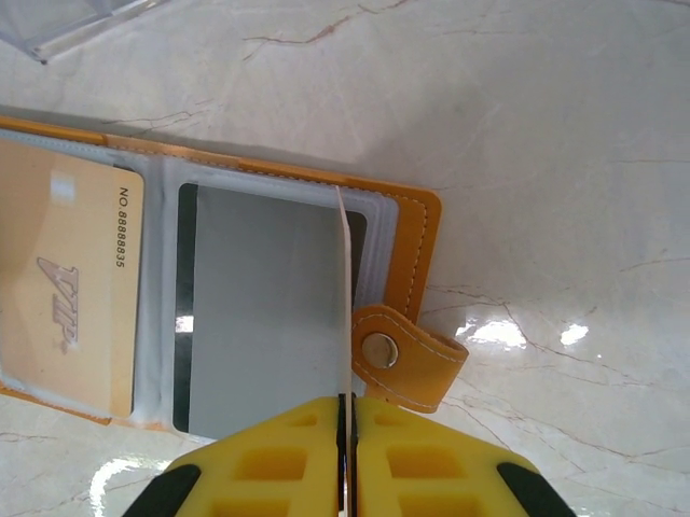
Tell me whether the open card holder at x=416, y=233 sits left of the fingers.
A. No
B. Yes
A

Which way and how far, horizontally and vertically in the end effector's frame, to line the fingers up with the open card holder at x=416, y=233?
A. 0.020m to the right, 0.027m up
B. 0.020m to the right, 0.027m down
A

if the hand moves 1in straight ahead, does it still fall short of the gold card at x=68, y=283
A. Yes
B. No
A

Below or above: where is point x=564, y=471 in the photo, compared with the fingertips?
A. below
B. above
A

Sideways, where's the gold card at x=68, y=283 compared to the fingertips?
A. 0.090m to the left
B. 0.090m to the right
A

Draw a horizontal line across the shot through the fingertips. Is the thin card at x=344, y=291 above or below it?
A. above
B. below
A

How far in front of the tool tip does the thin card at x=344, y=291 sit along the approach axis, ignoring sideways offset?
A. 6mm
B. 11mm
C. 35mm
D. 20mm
C

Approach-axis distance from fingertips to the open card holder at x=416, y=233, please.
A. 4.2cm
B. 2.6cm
A

